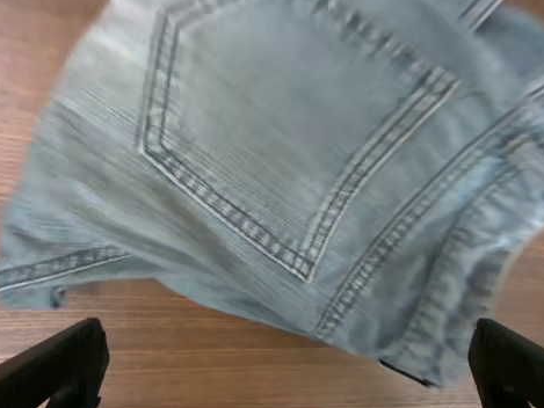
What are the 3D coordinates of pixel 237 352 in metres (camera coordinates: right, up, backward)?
(-0.023, -0.099, -0.250)

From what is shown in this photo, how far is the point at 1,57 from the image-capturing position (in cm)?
20.3

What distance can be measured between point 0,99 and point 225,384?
214mm

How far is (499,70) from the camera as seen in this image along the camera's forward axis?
0.185 m

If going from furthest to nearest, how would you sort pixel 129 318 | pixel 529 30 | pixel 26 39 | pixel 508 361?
pixel 129 318 > pixel 26 39 > pixel 529 30 > pixel 508 361

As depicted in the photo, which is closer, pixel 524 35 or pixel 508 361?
pixel 508 361

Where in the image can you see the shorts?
(303,147)

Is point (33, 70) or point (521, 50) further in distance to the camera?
point (33, 70)

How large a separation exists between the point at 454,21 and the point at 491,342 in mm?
164

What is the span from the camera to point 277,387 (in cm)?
26.0

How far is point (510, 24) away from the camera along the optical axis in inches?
7.10

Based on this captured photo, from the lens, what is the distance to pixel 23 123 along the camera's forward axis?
20.9 cm

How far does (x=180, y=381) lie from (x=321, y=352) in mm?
97

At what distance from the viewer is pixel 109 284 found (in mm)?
228

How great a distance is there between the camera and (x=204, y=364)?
24.6 centimetres

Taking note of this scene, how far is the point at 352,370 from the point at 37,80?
0.890ft

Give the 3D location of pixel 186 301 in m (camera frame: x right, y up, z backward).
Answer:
(-0.053, -0.062, -0.239)

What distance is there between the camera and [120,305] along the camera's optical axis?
0.231 meters
